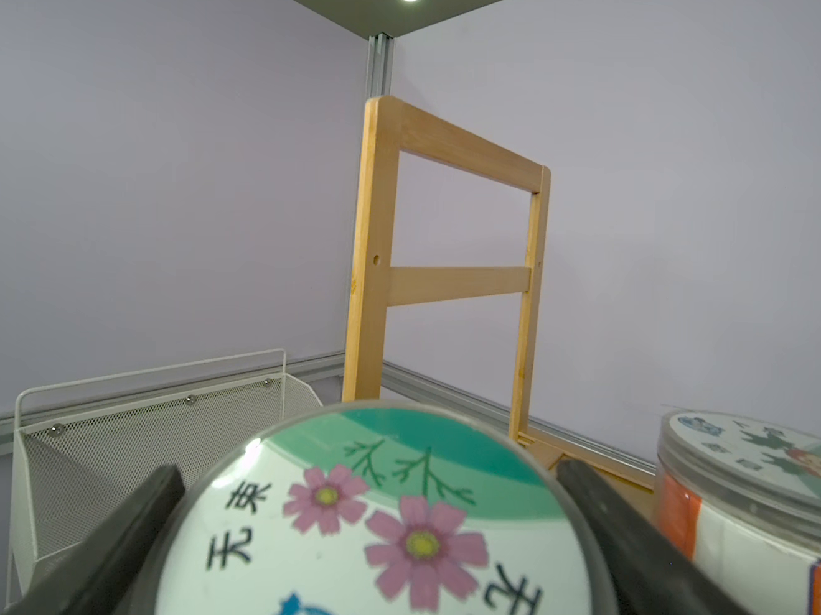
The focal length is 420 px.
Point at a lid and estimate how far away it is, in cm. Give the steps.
Position in the image: (381, 513)
Edge pixels: (172, 515), (581, 515)
Size in the image = 581 - 172 = 409 px
Real size: about 8.0 cm
Depth = focal length * real size / size in the image = 420 * 8.0 / 409 = 8.2 cm
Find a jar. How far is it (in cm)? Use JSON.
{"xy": [816, 531], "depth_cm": 14.5}
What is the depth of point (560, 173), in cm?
53.7
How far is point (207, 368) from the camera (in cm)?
56.9
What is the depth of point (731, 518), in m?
0.162
